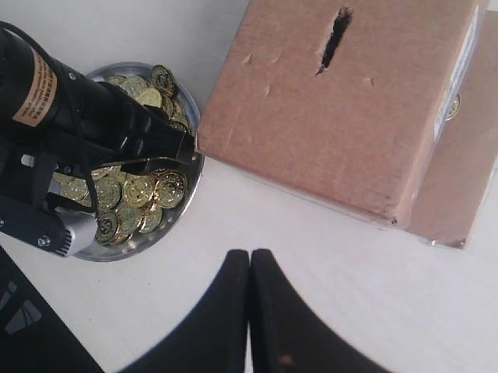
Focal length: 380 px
If the coin at (138, 186) slid a bit leftward in the camera's view, would the room between it and the gripper become smaller or larger?

larger

If a pan meant to centre the silver plate at (96, 252) went the right way but far too far, which edge of the view would the silver plate at (96, 252) drift toward, left or right?

right

